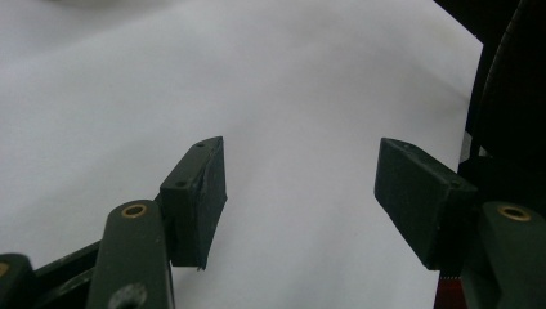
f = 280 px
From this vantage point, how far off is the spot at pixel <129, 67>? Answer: The camera is 17.2 cm from the spot at pixel <129, 67>.
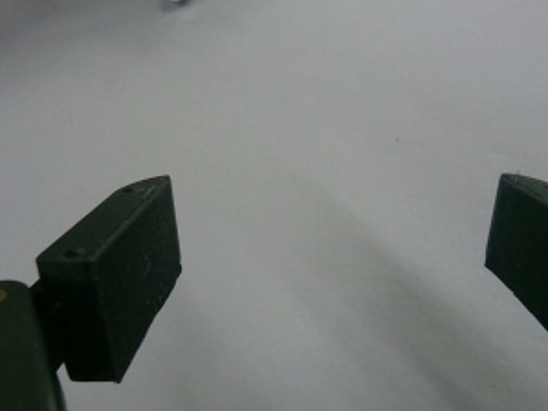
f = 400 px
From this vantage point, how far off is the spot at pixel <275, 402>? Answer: The camera is 13.4 cm from the spot at pixel <275, 402>.
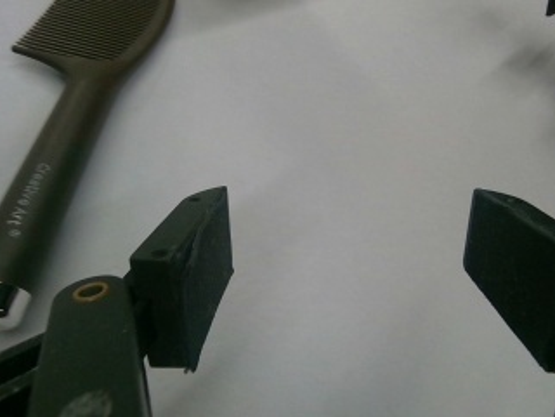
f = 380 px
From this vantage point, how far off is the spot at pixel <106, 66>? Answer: The camera is 17.7 cm from the spot at pixel <106, 66>.
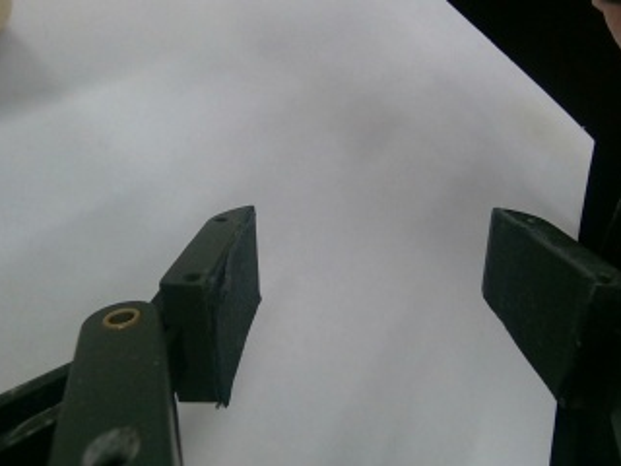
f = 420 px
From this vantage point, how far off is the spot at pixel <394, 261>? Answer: The camera is 21.8 cm from the spot at pixel <394, 261>.
